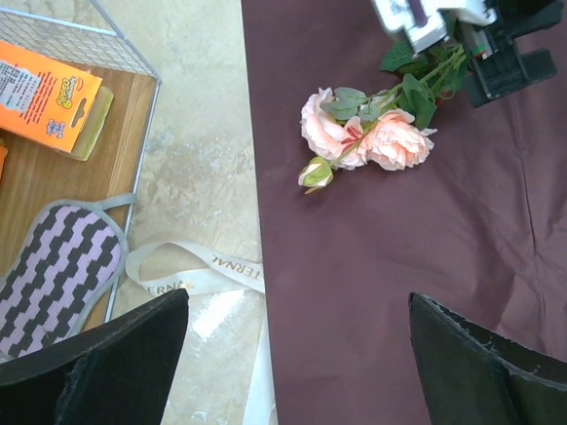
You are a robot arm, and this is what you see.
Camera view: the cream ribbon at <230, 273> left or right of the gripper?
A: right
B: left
B

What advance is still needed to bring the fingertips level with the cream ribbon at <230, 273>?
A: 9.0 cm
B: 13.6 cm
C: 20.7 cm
B

